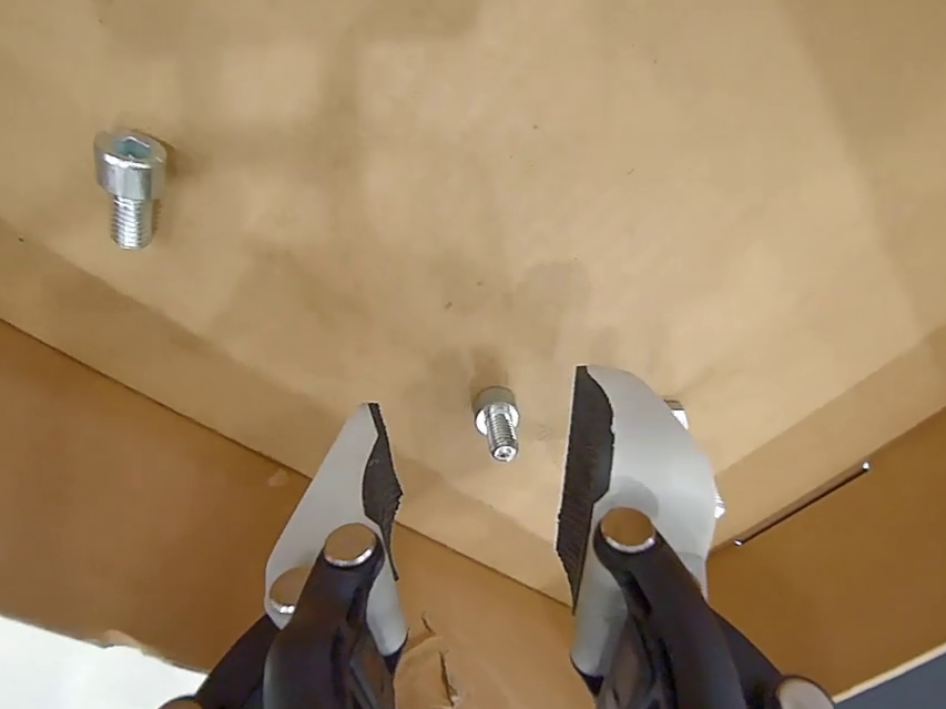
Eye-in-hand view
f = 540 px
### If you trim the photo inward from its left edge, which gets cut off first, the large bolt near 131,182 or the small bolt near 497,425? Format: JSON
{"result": "the large bolt"}

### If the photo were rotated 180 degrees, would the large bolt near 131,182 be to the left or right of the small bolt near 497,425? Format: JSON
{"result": "right"}

